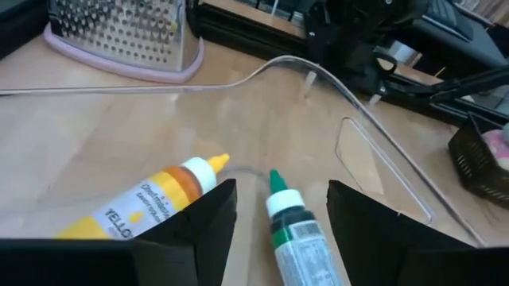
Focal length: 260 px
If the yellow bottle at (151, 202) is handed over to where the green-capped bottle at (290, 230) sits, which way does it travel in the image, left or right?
right

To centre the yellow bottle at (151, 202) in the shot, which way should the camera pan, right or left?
left

